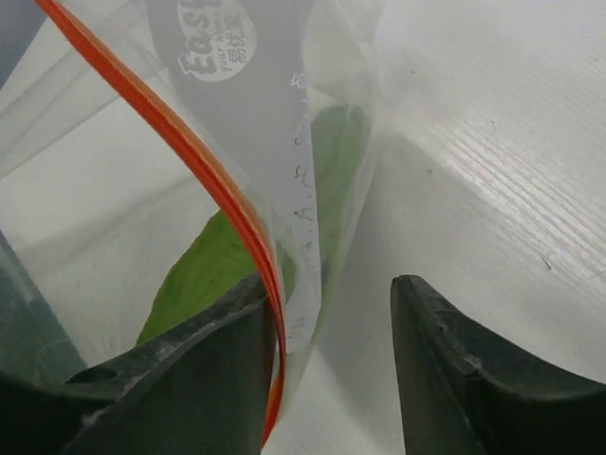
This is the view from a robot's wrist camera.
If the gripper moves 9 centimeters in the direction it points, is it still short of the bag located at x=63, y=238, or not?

Yes.

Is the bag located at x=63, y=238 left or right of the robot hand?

Left.

